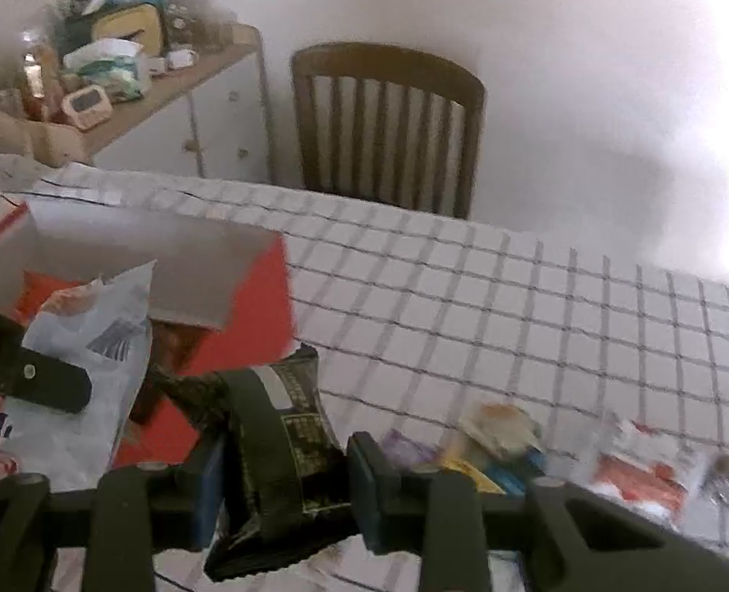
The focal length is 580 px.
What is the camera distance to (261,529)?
0.111 m

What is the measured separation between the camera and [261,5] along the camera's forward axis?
3.651 ft

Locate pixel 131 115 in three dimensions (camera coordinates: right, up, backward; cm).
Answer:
(-36.6, 29.3, -83.5)

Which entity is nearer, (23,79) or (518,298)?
(518,298)

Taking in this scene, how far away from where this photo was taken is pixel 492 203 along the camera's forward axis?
1249 millimetres

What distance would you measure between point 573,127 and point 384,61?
0.405m

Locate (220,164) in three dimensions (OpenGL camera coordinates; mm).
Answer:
(-283, 264, -1101)

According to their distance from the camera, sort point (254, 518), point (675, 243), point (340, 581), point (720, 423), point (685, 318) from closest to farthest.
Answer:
point (254, 518), point (340, 581), point (720, 423), point (685, 318), point (675, 243)

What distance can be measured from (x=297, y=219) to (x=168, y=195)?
0.173 metres

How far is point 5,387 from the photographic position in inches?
5.89

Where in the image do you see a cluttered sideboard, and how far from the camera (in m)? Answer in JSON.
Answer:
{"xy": [116, 92], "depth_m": 0.855}

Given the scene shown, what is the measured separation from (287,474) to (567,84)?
111.3 centimetres

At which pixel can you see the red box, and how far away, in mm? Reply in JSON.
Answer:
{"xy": [255, 293], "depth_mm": 381}

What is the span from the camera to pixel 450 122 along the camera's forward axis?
1069 mm

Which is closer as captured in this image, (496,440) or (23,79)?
(496,440)

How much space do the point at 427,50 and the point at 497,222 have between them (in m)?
0.410

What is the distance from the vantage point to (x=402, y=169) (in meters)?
1.203

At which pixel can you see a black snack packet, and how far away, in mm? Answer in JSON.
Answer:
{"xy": [282, 447], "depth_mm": 118}

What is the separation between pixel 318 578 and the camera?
12.31 inches

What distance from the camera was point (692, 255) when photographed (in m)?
1.154
